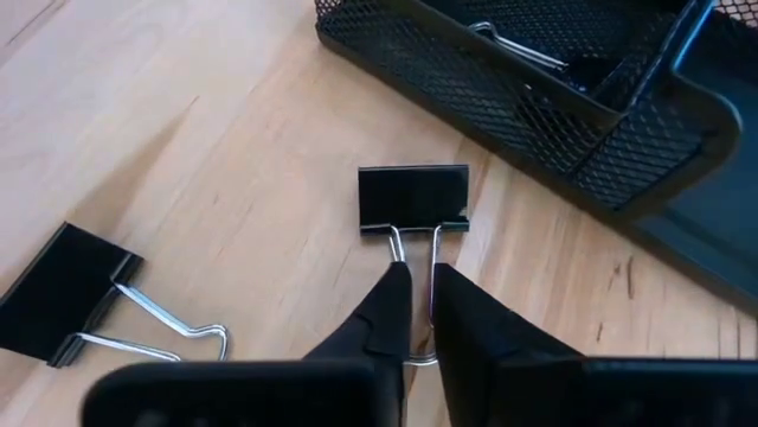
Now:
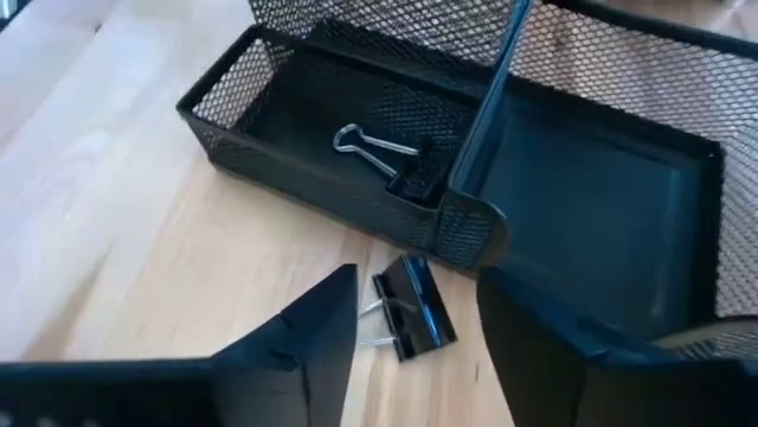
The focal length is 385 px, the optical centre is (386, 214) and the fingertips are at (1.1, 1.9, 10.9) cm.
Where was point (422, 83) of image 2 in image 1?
out of view
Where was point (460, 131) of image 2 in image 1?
[613, 46]
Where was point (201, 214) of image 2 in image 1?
[297, 88]
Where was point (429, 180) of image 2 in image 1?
[592, 86]
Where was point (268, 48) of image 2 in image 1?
out of view
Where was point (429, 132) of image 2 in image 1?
[574, 47]
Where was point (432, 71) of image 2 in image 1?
out of view
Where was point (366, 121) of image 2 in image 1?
[499, 24]
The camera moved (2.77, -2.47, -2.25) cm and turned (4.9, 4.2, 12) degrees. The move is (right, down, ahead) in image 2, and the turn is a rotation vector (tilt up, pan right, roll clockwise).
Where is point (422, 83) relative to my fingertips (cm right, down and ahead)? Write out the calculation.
In image 1: out of view, so can't triangulate
Depth by eye ≈ 17.0 cm
Right of the camera = (x - centre x) · depth / focal length = (422 - 386) · 17.0 / 385 = 1.6 cm
Down from the camera = (y - centre y) · depth / focal length = (83 - 214) · 17.0 / 385 = -5.8 cm
From the fingertips = (right, down, depth) - fingertips = (1.6, -5.8, 17.0) - (1.1, 1.9, 10.9) = (0.5, -7.7, 6.1) cm
Would closing now pinch that exact spot? no
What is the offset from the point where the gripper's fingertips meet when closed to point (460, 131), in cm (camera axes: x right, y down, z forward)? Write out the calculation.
In image 1: (613, 46)
Lens distortion: small
With the camera's turn undone = (613, 46) rotated by (-4.9, -4.2, -12) degrees = (536, 52)
Parallax in y = 52 - 131 = -79 px
Pixels from centre = 52 - 214 = -162 px
Depth = (focal length · move down - pixels from centre · move ahead) / parallax = (385 · (-2.47) - (-162) · (-2.25)) / (-79) = (-950.95 - 364.5) / (-79) = -1315.45 / (-79) = 16.7 cm
Right of the camera = (x - centre x) · depth / focal length = (460 - 386) · 16.7 / 385 = 3.2 cm
Down from the camera = (y - centre y) · depth / focal length = (131 - 214) · 16.7 / 385 = -3.6 cm
From the fingertips = (right, down, depth) - fingertips = (3.2, -3.6, 16.7) - (1.1, 1.9, 10.9) = (2.1, -5.5, 5.8) cm
Would closing now pinch that exact spot? no
